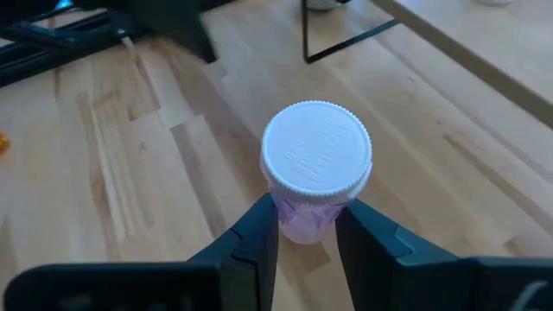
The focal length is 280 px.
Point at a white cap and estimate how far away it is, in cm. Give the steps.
Position in the image: (315, 149)
Opposite edges: (262, 152), (371, 152)
Apparent size = 371 − 262 = 109 px
True size ≈ 2.6 cm
Depth = focal length × true size / apparent size = 280 × 2.6 / 109 = 6.7 cm
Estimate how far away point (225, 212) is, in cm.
28.2
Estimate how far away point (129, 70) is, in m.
0.411
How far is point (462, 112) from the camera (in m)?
0.322
